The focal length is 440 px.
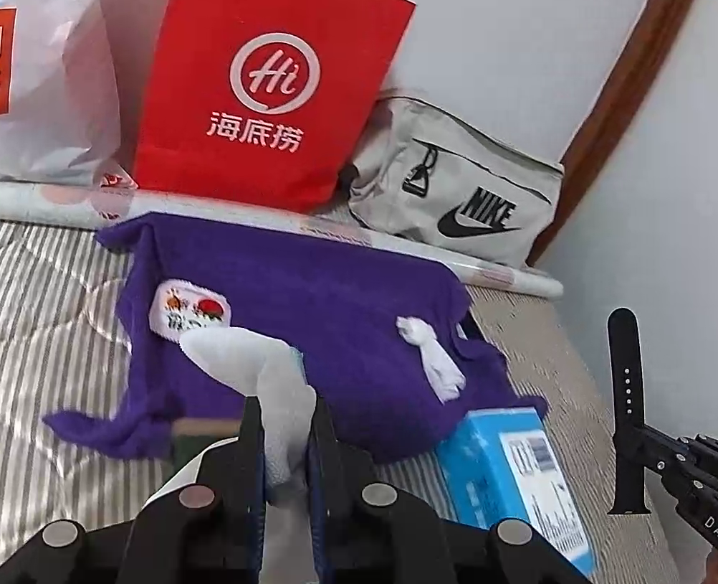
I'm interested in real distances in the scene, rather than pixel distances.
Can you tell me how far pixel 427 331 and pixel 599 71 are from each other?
616 mm

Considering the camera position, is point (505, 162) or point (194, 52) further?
point (505, 162)

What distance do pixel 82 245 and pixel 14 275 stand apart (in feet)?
0.231

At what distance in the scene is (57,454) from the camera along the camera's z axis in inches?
8.19

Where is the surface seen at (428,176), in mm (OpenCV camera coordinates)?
(85, -136, 512)

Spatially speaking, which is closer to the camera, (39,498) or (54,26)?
(39,498)

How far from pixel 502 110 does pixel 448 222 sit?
263 millimetres

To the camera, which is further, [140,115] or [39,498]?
[140,115]

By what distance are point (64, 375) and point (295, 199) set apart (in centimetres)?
32.1

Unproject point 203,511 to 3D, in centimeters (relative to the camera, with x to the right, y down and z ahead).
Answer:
(-2.7, 4.0, 7.0)

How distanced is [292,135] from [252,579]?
427mm

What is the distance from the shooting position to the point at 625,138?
68.0 centimetres

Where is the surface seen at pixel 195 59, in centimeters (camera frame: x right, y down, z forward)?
(-14.0, -21.3, 34.1)

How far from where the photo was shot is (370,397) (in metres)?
0.357

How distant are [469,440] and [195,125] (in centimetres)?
37.4

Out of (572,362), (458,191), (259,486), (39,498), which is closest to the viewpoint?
(259,486)

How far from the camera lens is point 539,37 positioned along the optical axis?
0.565 meters

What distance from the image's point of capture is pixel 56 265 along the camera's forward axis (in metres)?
0.302

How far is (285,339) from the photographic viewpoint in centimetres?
36.2

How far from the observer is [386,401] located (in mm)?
363

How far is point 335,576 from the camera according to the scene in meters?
0.065

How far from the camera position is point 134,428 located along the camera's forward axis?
0.213m

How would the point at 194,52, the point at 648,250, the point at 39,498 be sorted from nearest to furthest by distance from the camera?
the point at 39,498
the point at 194,52
the point at 648,250
